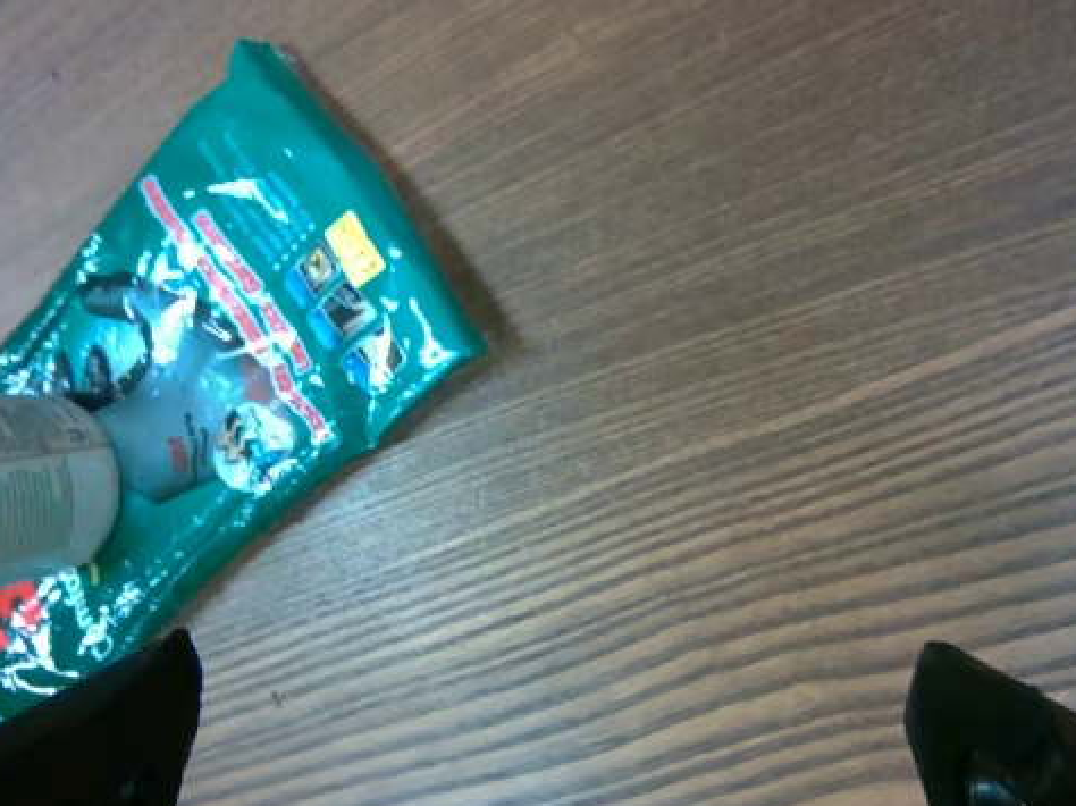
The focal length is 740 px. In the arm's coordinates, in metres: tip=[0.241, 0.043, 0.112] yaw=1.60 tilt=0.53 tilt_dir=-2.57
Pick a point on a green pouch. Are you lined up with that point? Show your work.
Green pouch: pixel (246, 328)
Where the gripper would land: (678, 538)
Gap right in the image ≈ -0.138 m
Gap up in the image ≈ 0.064 m
Image right, in the arm's axes = (cos(yaw), sin(yaw)) = (cos(1.60), sin(1.60)) = (-0.029, 1.000)
Image up, in the arm's axes = (-sin(yaw), cos(yaw)) = (-1.000, -0.029)
Move = gap right * image right + gap up * image up = -0.138 * (-0.029, 1.000) + 0.064 * (-1.000, -0.029) = (-0.060, -0.140) m
Target = tip + move = (0.241, 0.043) + (-0.060, -0.140) = (0.181, -0.097) m
Distance to move = sqrt((-0.060)^2 + (-0.140)^2) = 0.152 m
Lined up (within 0.02 m)? 0.152 >= 0.02, so no
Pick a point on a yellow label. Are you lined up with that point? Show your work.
Yellow label: pixel (350, 246)
Where the gripper would land: (678, 538)
Gap right in the image ≈ -0.098 m
Gap up in the image ≈ 0.087 m
Image right, in the arm's axes = (cos(yaw), sin(yaw)) = (cos(1.60), sin(1.60)) = (-0.029, 1.000)
Image up, in the arm's axes = (-sin(yaw), cos(yaw)) = (-1.000, -0.029)
Move = gap right * image right + gap up * image up = -0.098 * (-0.029, 1.000) + 0.087 * (-1.000, -0.029) = (-0.084, -0.101) m
Target = tip + move = (0.241, 0.043) + (-0.084, -0.101) = (0.157, -0.058) m
Distance to move = sqrt((-0.084)^2 + (-0.101)^2) = 0.131 m
Lined up (within 0.02 m)? 0.131 >= 0.02, so no
